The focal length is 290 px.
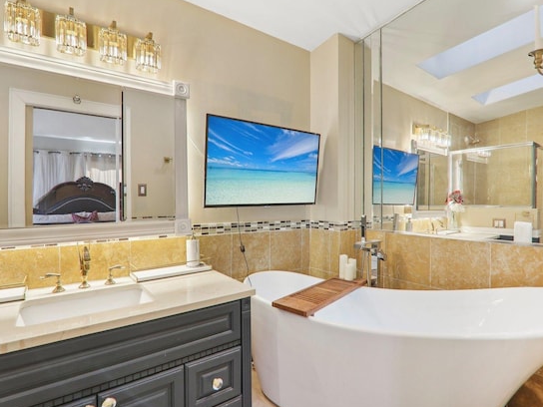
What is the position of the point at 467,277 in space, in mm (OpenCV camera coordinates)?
(1300, 494, 1955)

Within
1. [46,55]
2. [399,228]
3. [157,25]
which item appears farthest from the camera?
[399,228]

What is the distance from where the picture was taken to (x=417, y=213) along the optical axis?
7.87 ft

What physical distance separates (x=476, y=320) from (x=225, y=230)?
1685 millimetres

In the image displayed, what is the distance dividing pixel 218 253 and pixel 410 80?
2097mm

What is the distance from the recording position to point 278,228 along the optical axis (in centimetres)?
248

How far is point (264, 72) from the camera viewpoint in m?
2.39

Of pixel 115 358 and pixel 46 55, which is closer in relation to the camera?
pixel 115 358

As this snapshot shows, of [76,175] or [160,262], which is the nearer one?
[76,175]

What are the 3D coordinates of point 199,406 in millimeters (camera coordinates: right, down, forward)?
(-323, 904, 1278)

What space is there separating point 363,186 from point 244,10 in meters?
1.72

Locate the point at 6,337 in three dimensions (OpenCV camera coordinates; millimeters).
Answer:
(-880, 446, 934)

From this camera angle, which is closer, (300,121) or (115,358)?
(115,358)

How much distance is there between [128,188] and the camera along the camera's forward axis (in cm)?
169

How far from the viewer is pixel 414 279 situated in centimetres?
226

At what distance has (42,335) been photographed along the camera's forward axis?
95 cm

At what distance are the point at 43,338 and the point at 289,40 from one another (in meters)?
2.62

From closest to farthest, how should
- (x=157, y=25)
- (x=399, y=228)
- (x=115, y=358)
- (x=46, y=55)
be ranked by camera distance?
(x=115, y=358) < (x=46, y=55) < (x=157, y=25) < (x=399, y=228)

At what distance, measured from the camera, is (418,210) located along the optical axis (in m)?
2.40

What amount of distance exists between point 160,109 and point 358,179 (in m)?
1.76

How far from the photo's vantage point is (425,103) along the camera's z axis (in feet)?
7.65

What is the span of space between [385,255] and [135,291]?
179 centimetres

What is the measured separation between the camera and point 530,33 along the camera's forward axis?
177cm
